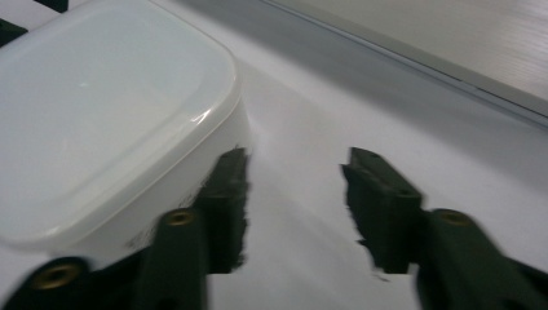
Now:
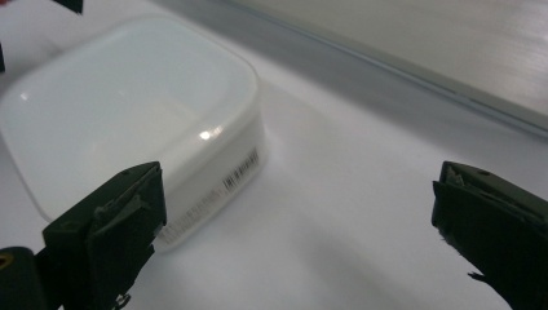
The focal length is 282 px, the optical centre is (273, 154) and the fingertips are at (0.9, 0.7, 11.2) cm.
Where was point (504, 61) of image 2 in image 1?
[515, 44]
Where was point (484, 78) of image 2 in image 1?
[491, 63]
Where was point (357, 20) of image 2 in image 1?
[355, 0]
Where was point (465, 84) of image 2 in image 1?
[472, 71]
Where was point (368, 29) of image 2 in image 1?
[368, 9]
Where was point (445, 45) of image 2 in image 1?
[451, 27]
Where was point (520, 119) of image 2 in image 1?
[529, 109]
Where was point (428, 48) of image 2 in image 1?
[432, 30]
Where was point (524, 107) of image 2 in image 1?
[534, 96]
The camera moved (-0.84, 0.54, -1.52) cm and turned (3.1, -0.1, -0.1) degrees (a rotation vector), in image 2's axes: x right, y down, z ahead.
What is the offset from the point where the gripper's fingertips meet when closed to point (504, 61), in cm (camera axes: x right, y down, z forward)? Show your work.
Same point in image 1: (515, 44)
Lens distortion: small
With the camera's turn undone = (515, 44) rotated by (-3.1, 0.1, 0.1) degrees = (511, 61)
Shift in x = 511 - 504 = 7 px, too small to triangulate
Estimated depth ~ 19.2 cm
Right of the camera ~ 15.9 cm
Down from the camera ~ -6.4 cm
From the fingertips = (right, down, depth) - fingertips = (15.9, -6.4, 19.2) - (0.9, 0.7, 11.2) = (15.0, -7.1, 8.0) cm
If I closed now, would that point be between the fingertips? no
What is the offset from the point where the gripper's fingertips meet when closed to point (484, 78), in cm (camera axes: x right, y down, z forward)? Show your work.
Same point in image 1: (491, 63)
Lens distortion: small
With the camera's turn undone = (491, 63) rotated by (-3.1, 0.1, 0.1) degrees = (488, 80)
Shift in x = 488 - 484 = 4 px, too small to triangulate
Estimated depth ~ 18.6 cm
Right of the camera = (x - centre x) * depth / focal length = (484 - 273) * 18.6 / 282 = 13.9 cm
Down from the camera = (y - centre y) * depth / focal length = (78 - 154) * 18.6 / 282 = -5.0 cm
From the fingertips = (right, down, depth) - fingertips = (13.9, -5.0, 18.6) - (0.9, 0.7, 11.2) = (13.0, -5.7, 7.4) cm
If I closed now, would that point be between the fingertips? no
